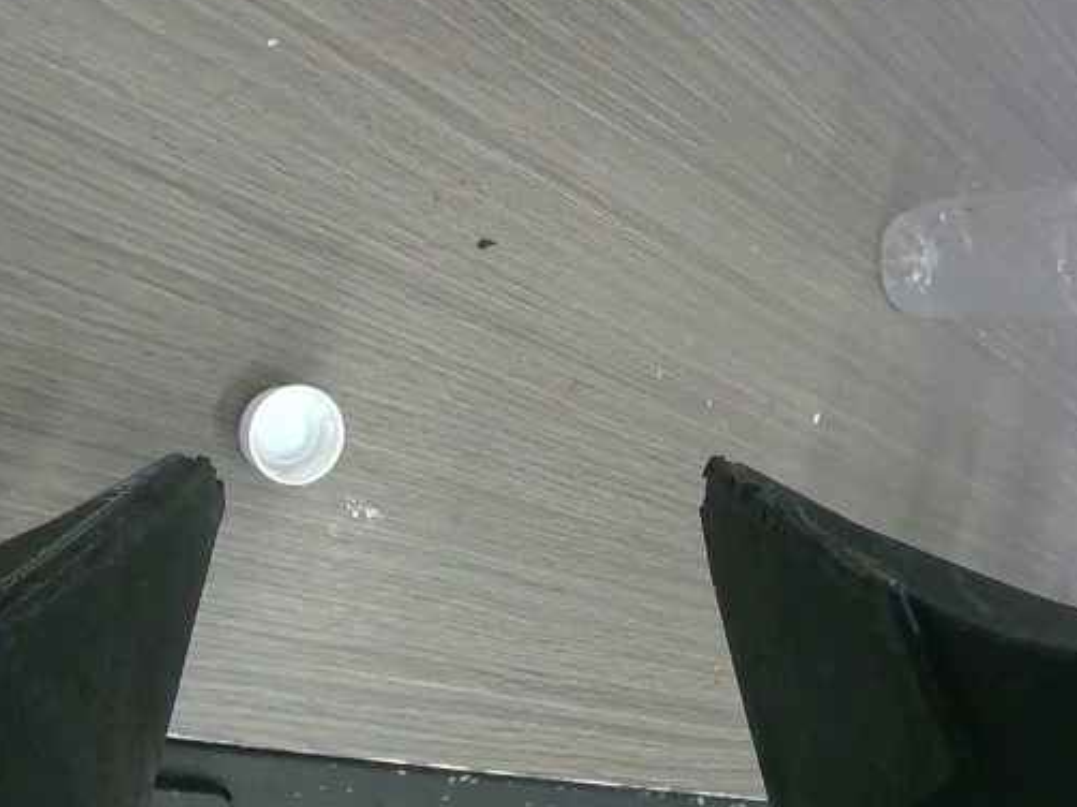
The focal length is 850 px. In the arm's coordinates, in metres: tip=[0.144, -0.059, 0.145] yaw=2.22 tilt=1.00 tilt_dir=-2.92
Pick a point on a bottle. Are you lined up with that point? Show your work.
Bottle: at (1071, 250)
Where the gripper would land if it went straight down: (233, 442)
Gap right in the picture ≈ 0.350 m
Gap up in the picture ≈ 0.076 m
Picture right, in the arm's axes = (cos(yaw), sin(yaw)) = (cos(2.22), sin(2.22)) = (-0.605, 0.797)
Picture up, in the arm's axes = (-sin(yaw), cos(yaw)) = (-0.797, -0.605)
Move = gap right × picture right + gap up × picture up = 0.350 × (-0.605, 0.797) + 0.076 × (-0.797, -0.605) = (-0.272, 0.233) m
Target = tip + move = (0.144, -0.059) + (-0.272, 0.233) = (-0.128, 0.174) m
Length of the move = √((-0.272)² + 0.233²) = 0.358 m
Lined up (within 0.02 m)? 0.358 ≥ 0.02, so no
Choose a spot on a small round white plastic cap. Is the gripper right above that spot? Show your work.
Small round white plastic cap: at (290, 423)
Where the gripper would land if it went straight down: (233, 442)
Gap right in the picture ≈ 0.016 m
Gap up in the picture ≈ 0.006 m
Picture right, in the arm's axes = (cos(yaw), sin(yaw)) = (cos(2.22), sin(2.22)) = (-0.605, 0.797)
Picture up, in the arm's axes = (-sin(yaw), cos(yaw)) = (-0.797, -0.605)
Move = gap right × picture right + gap up × picture up = 0.016 × (-0.605, 0.797) + 0.006 × (-0.797, -0.605) = (-0.014, 0.009) m
Target = tip + move = (0.144, -0.059) + (-0.014, 0.009) = (0.130, -0.050) m
Length of the move = √((-0.014)² + 0.009²) = 0.017 m
Lined up (within 0.02 m)? 0.017 < 0.02, so yes
